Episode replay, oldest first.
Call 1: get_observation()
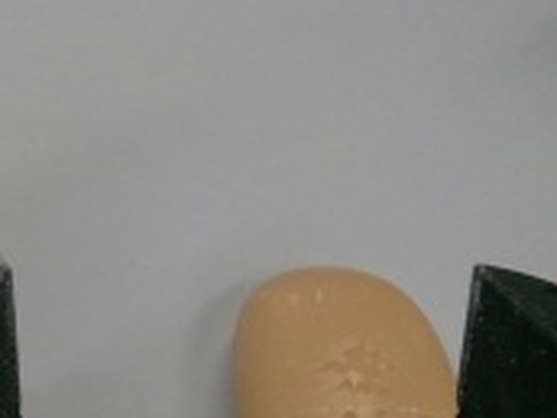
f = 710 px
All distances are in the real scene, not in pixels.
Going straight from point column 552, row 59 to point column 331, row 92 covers 10.0 cm.
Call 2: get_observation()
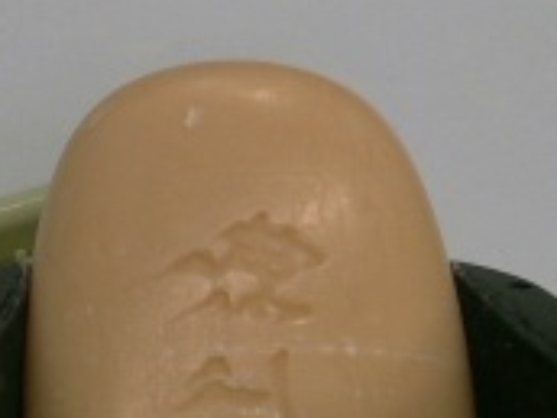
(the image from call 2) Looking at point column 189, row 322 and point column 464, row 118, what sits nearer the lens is point column 189, row 322.
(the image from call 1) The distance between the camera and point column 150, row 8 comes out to 29.0 cm.
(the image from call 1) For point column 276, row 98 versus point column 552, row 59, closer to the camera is point column 276, row 98.
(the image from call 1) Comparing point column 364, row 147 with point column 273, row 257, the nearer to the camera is point column 273, row 257.
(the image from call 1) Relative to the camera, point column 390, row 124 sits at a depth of 27.0 cm.
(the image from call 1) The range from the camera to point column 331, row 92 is 27.6 cm.
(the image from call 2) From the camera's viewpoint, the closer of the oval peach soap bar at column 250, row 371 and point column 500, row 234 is the oval peach soap bar at column 250, row 371.
